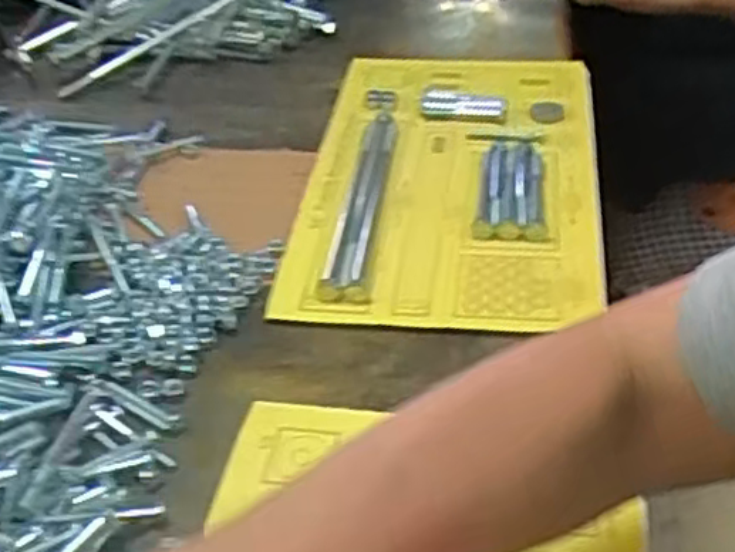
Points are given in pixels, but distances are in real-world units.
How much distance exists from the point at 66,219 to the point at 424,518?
0.393 m

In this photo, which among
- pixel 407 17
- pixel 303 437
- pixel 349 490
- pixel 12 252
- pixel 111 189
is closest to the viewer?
pixel 349 490

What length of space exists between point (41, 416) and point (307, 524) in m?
0.254

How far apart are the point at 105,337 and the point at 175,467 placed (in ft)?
0.355

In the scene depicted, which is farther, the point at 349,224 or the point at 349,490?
the point at 349,224

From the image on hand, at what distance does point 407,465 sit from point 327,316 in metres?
0.271

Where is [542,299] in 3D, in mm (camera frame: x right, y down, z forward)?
(111, 15, 584)

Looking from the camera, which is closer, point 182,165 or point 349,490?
point 349,490

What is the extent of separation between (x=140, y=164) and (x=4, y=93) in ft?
0.568

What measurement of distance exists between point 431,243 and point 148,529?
0.272 meters

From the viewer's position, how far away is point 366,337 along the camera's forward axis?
22.51 inches

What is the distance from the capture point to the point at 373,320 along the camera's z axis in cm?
58.2

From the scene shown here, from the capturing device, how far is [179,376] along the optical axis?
54.7cm

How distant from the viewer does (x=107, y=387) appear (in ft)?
1.745

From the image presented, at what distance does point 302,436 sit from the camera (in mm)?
506

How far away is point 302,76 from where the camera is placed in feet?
2.738

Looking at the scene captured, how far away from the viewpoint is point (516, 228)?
2.055 feet

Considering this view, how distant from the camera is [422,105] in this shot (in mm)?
777

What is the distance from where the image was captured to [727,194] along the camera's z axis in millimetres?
1069

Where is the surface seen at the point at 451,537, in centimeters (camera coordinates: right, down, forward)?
(3.0, 9.3, 32.6)

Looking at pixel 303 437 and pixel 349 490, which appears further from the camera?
pixel 303 437

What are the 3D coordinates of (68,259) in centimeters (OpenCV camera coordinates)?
(-19.8, -1.1, 61.0)

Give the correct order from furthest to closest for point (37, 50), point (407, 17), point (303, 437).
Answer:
1. point (407, 17)
2. point (37, 50)
3. point (303, 437)
